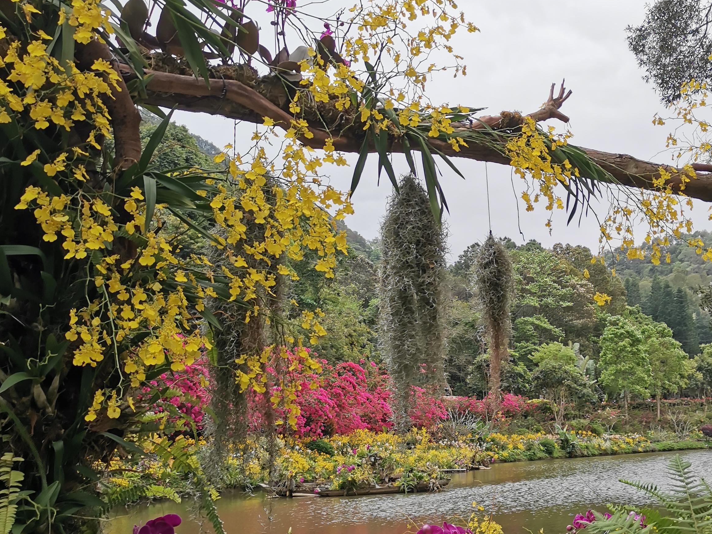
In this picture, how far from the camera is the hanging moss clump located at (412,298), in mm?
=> 3728 millimeters
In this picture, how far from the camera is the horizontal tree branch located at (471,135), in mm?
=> 3416 millimeters
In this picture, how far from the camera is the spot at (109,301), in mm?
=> 2310 millimeters
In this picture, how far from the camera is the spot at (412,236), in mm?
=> 3653 millimeters
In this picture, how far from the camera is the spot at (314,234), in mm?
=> 2669 millimeters
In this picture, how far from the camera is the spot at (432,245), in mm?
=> 3671 millimeters
